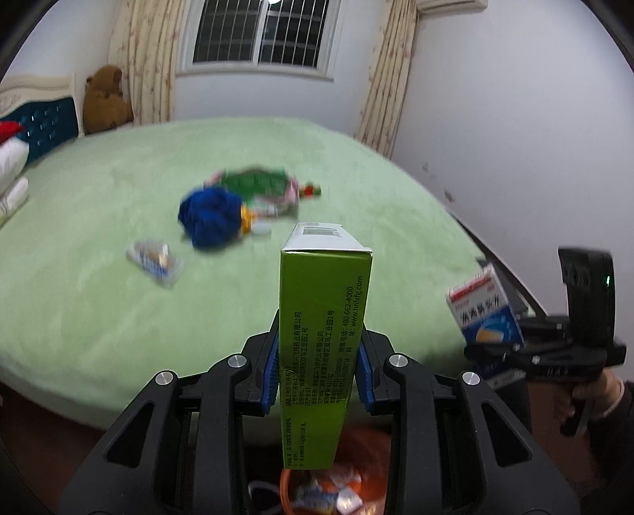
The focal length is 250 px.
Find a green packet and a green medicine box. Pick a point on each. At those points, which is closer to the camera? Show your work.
Green packet: pixel (258, 188), depth ≈ 40.9 cm
Green medicine box: pixel (323, 337), depth ≈ 8.4 cm
Comparison: 8.4 < 40.9
Answer: green medicine box
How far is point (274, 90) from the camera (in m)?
1.969
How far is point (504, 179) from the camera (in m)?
1.298
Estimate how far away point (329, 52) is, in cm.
183.6
